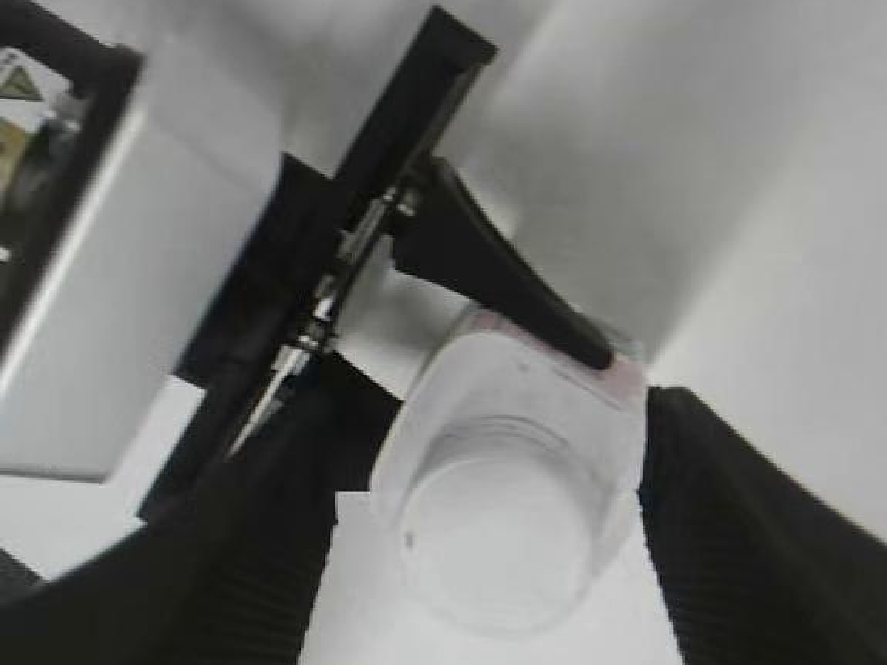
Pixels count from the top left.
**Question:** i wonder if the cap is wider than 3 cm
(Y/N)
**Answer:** Y

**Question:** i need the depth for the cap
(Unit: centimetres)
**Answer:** 14.3 cm

